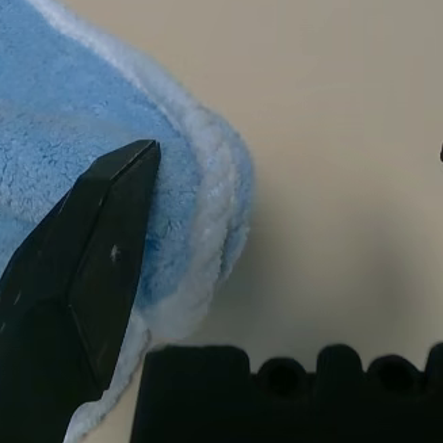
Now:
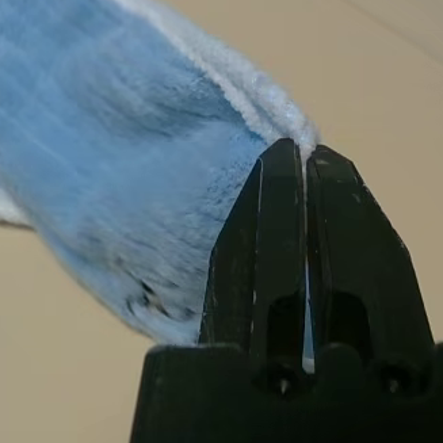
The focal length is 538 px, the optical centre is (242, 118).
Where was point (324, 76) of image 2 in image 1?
out of view
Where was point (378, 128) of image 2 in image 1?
out of view
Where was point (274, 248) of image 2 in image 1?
on the gripper
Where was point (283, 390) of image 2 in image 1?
on the gripper
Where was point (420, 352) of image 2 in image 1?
on the gripper
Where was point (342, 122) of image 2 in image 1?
out of view
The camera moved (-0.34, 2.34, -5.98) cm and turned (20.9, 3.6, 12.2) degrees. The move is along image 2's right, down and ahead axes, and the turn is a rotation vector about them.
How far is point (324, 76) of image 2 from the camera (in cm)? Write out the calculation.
Same point in image 1: out of view, so can't triangulate
Depth ~ 36.3 cm
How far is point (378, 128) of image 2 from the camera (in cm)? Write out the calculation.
Same point in image 1: out of view, so can't triangulate
Depth ~ 34.0 cm
